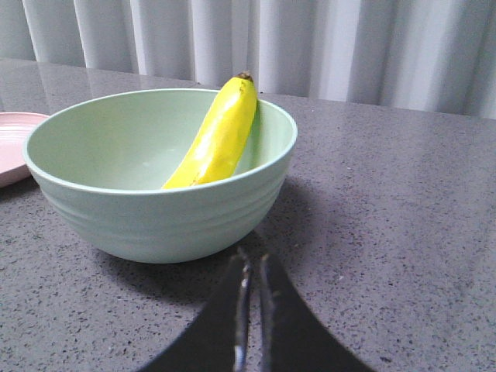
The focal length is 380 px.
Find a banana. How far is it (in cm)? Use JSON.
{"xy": [218, 136], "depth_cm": 31.8}
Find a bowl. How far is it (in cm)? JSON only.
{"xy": [156, 218], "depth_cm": 21.6}
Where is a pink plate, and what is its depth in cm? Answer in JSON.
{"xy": [12, 142], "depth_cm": 47.6}
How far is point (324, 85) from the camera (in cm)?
67.9
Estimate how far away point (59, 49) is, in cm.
84.3
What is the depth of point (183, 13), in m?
0.711
